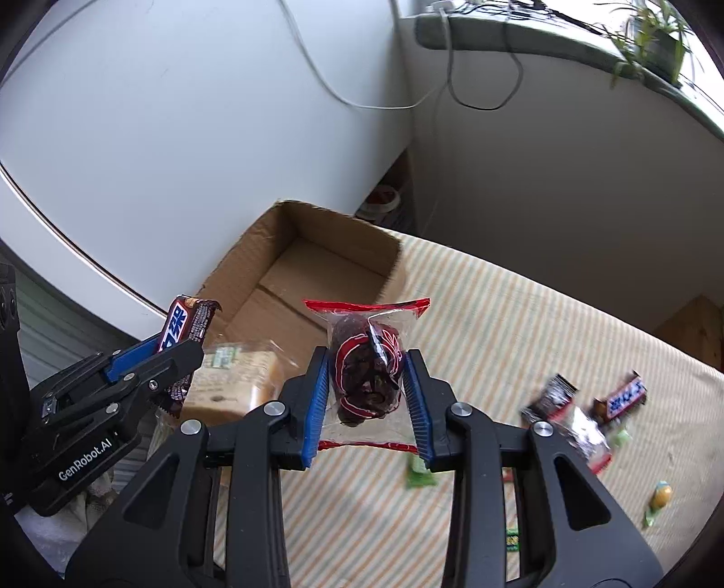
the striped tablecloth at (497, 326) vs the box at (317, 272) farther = box
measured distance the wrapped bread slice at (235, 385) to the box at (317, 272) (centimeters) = 15.1
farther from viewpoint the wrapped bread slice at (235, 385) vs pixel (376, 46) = pixel (376, 46)
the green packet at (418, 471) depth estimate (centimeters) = 18.5
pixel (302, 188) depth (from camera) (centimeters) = 37.6
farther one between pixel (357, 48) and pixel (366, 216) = pixel (366, 216)
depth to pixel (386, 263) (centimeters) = 26.0
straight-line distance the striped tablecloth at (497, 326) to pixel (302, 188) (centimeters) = 31.0
